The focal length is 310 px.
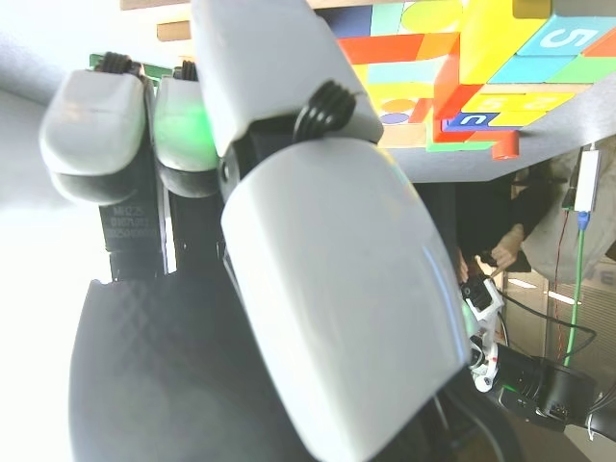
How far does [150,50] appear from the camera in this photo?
19.7cm

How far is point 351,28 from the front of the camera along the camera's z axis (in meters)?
0.17

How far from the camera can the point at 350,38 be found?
0.18 m

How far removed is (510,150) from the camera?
14.47 inches

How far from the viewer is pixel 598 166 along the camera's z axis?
41.9 cm
